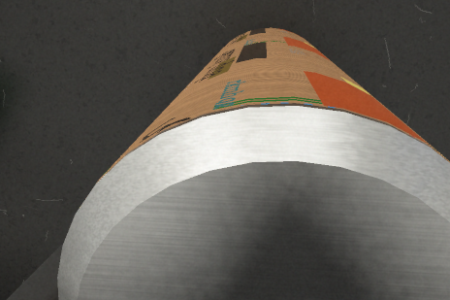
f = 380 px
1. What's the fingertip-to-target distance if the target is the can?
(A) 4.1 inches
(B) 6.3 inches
(A)
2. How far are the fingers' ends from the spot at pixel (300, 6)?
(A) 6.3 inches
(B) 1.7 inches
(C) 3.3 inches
(C)
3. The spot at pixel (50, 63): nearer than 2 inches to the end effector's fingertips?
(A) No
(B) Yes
(A)
